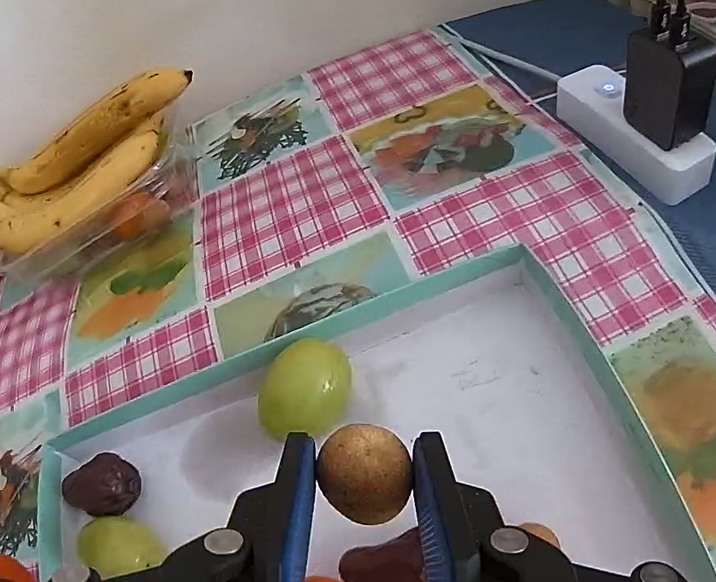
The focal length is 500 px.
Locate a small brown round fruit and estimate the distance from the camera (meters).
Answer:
[365,473], 0.112 meters

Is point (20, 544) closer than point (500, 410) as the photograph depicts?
No

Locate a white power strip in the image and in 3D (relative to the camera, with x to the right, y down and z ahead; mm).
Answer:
[670, 171], at (181, -72, 244)

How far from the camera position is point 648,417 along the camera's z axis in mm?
195

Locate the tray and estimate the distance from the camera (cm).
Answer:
[573,322], 20.7 cm

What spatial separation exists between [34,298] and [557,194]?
430 mm

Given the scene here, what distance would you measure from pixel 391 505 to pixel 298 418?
104 millimetres

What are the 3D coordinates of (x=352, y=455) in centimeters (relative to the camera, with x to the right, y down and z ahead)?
(-0.1, 3.9, 11.4)

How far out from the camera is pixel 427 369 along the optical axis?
0.240 m

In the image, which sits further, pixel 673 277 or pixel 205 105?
pixel 205 105

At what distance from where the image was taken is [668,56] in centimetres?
20.3

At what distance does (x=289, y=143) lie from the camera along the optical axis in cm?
39.4

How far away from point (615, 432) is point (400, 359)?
0.110m

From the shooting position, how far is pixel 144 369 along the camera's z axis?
11.36 inches

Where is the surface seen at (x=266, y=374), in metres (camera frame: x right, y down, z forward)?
(-0.042, 0.039, 0.227)

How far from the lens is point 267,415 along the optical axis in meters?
0.217

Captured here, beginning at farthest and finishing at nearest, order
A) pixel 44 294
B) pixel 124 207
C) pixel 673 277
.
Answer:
pixel 44 294 → pixel 124 207 → pixel 673 277

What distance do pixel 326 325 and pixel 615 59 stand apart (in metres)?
0.341

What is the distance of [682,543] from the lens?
0.145 m

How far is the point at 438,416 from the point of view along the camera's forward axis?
0.736 ft
